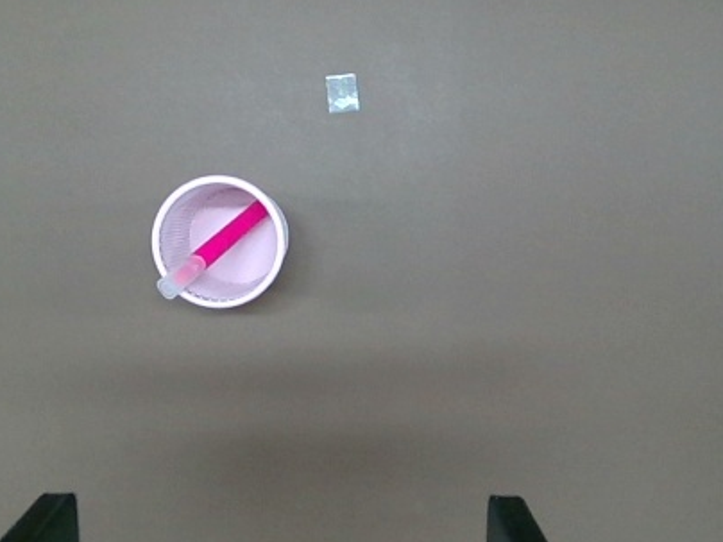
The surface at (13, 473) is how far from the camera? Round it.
roughly 57 cm
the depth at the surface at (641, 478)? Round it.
roughly 59 cm
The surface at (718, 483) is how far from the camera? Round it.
roughly 59 cm
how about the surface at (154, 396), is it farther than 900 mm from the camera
no
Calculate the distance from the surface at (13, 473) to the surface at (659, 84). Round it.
roughly 61 cm
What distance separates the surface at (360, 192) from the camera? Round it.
roughly 55 cm
